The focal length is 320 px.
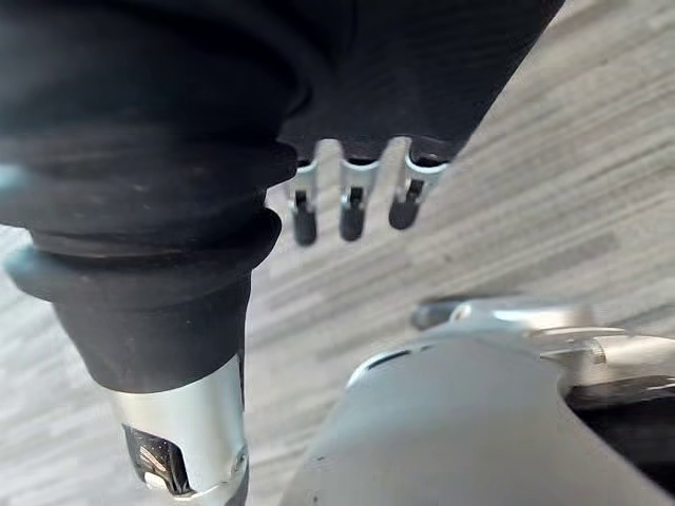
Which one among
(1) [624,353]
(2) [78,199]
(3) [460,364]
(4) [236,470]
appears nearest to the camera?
(2) [78,199]

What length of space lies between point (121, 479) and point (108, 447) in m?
0.08

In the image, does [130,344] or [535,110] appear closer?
[130,344]

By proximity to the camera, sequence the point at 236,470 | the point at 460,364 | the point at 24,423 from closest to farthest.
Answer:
the point at 236,470
the point at 460,364
the point at 24,423

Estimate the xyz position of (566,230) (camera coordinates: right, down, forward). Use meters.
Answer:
(0.386, -0.057, 0.517)

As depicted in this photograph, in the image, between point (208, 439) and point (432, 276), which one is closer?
point (208, 439)

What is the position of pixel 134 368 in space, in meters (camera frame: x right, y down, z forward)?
(-0.039, 0.020, 0.063)

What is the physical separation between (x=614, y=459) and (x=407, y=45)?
106mm

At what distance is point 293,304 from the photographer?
65.6cm

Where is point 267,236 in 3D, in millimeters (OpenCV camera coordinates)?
(-13, -6, 65)

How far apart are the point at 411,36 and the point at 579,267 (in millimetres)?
588

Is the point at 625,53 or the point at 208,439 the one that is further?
the point at 625,53

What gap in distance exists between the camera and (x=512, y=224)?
0.54 metres

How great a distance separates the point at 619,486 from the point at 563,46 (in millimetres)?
735

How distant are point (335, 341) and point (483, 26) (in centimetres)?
58.9

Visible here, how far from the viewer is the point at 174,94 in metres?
0.04

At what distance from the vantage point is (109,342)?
60mm

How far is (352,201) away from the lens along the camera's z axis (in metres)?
0.21

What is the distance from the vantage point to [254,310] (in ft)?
2.24

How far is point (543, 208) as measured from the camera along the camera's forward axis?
53.1cm

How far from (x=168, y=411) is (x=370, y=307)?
549 millimetres

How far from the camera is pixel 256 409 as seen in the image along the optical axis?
2.147ft

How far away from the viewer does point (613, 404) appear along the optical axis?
0.14m
